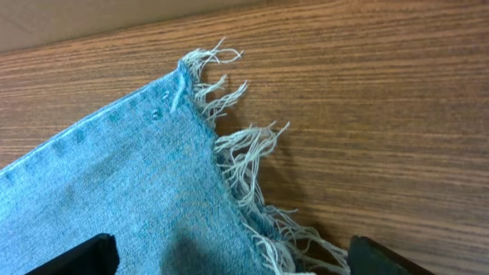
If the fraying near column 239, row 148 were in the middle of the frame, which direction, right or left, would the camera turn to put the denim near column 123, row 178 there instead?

Left.

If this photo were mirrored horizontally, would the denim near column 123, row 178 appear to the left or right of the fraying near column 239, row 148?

Right.

